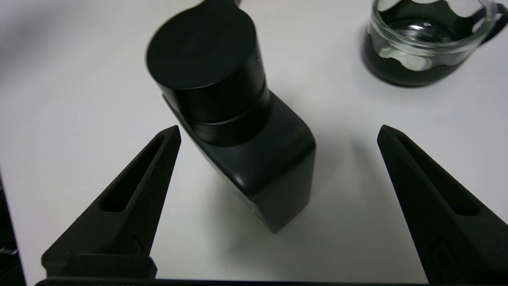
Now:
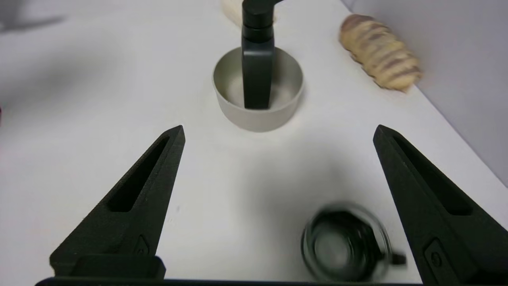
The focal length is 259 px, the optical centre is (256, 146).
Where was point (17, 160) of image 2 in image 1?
[13, 104]
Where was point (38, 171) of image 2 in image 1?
[41, 106]
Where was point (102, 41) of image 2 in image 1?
out of view
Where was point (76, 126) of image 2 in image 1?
[65, 57]
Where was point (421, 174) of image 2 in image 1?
on the gripper
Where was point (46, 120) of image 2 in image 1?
[30, 62]
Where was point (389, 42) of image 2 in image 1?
out of view
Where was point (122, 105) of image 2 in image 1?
[108, 25]
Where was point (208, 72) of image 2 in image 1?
out of view
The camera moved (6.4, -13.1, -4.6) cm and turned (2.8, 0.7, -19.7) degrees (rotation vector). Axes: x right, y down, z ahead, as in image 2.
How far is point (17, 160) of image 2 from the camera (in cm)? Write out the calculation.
In image 1: (13, 104)
Lens distortion: small
Corrected for the turn = (13, 104) rotated by (-2.8, -0.7, 19.7) degrees = (37, 37)
Parallax in y = 37 − 160 = -123 px
Pixels from centre = 37 − 146 = -109 px
Depth = (focal length × move down − pixels from centre × move ahead) ÷ parallax = (259 × (-13.1) − (-109) × (-4.6)) ÷ (-123) = (-3392.9 − 501.4) ÷ (-123) = -3894.3 ÷ (-123) = 31.7 cm
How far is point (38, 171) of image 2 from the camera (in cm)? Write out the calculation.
In image 1: (41, 106)
Lens distortion: small
Corrected for the turn = (41, 106) rotated by (-2.8, -0.7, 19.7) degrees = (62, 48)
Parallax in y = 48 − 171 = -123 px
Pixels from centre = 48 − 146 = -98 px
Depth = (focal length × move down − pixels from centre × move ahead) ÷ parallax = (259 × (-13.1) − (-98) × (-4.6)) ÷ (-123) = (-3392.9 − 450.8) ÷ (-123) = -3843.7 ÷ (-123) = 31.2 cm
